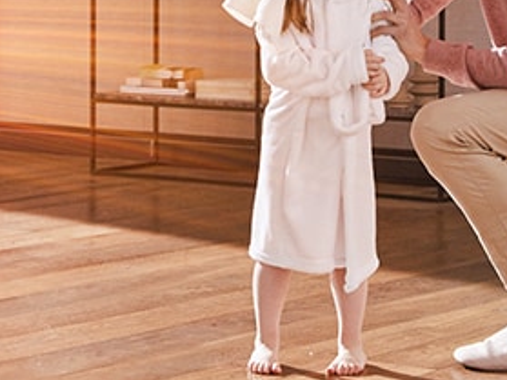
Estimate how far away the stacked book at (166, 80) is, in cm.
704.3
